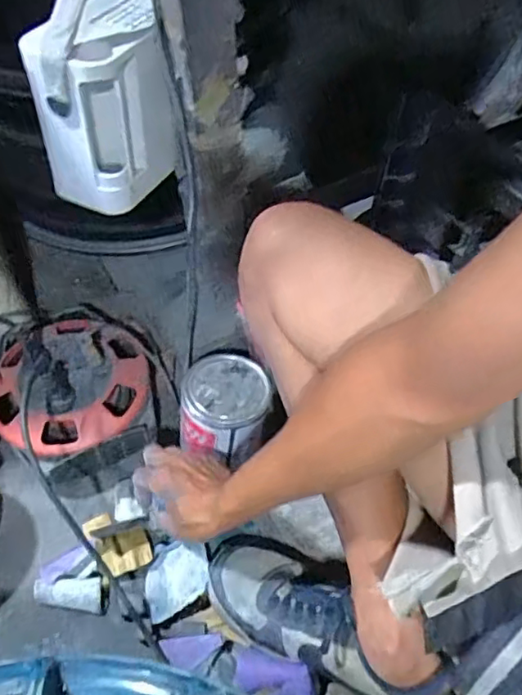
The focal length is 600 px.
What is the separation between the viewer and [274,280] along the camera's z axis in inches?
19.76

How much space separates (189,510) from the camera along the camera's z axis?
569 mm

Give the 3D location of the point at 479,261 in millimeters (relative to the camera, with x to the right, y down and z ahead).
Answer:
(115, -46, 332)

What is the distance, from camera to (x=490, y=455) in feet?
1.406

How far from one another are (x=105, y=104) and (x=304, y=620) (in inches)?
20.45

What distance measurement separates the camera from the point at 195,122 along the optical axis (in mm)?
571

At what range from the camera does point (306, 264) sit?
494 mm

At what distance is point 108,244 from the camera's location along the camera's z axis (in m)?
0.965

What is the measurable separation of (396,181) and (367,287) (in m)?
0.304

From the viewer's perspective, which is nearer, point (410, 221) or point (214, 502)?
point (214, 502)

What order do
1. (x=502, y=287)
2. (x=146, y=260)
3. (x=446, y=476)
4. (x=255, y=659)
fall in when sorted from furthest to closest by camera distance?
(x=146, y=260) > (x=255, y=659) > (x=446, y=476) > (x=502, y=287)

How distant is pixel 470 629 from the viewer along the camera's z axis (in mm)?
409

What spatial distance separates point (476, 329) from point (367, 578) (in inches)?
12.62

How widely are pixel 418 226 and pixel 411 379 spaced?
40.9 centimetres

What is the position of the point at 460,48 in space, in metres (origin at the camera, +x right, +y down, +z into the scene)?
(0.370, -0.561, 1.171)

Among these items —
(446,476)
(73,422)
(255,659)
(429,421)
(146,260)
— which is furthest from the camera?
(146,260)

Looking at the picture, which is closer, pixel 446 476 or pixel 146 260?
pixel 446 476

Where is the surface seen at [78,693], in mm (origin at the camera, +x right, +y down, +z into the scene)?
(-150, 285, 481)

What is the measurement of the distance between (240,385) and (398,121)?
777mm

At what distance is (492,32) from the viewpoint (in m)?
1.163

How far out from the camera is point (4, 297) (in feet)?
2.583

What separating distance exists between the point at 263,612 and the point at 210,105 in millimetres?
502

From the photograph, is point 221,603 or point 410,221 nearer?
point 221,603
